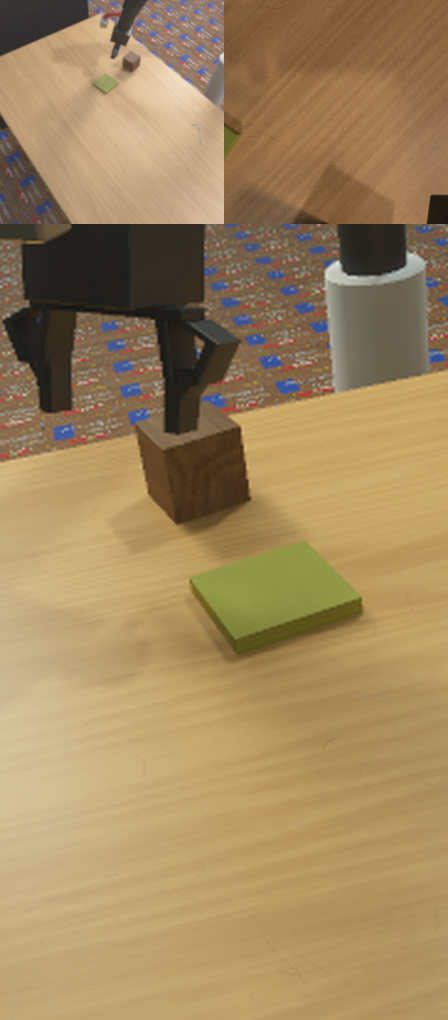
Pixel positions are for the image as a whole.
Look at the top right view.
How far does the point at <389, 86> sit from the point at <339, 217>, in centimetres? 9.3 centimetres
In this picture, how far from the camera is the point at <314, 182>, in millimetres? 188 millimetres
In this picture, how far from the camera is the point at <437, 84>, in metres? 0.193 metres
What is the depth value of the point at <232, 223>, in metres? 0.186 metres
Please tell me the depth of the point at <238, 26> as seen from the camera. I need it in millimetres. 188 millimetres
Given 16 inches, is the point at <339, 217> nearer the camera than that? yes
